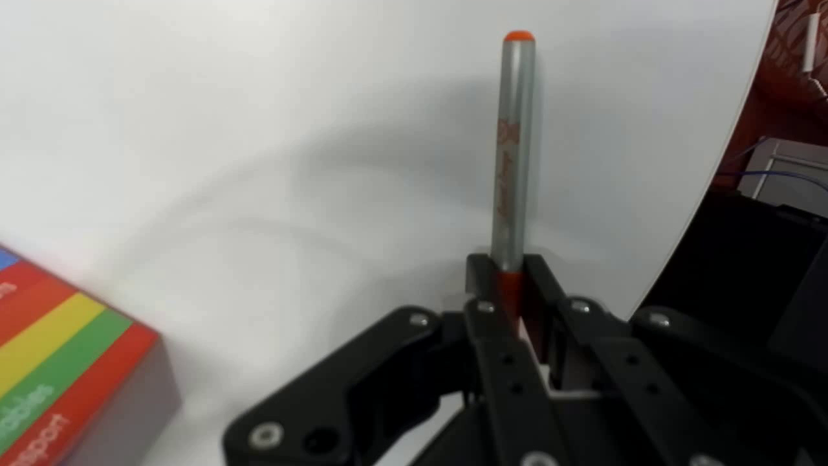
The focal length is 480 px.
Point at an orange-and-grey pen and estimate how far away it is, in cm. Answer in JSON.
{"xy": [519, 41], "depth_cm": 14.9}
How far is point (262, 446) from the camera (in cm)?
8.1
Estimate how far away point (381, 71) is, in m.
0.158
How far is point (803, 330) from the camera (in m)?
0.547
